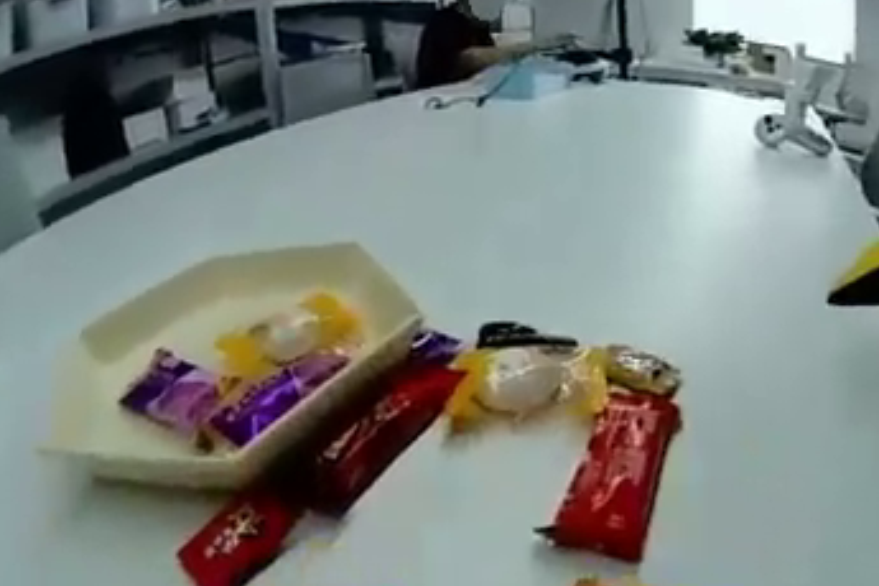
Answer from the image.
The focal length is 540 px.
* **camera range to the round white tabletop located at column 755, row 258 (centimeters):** 36.5
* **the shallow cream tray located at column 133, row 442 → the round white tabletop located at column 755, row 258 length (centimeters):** 41.2
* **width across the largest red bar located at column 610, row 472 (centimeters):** 2.9
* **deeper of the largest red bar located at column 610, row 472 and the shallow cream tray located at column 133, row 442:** shallow cream tray
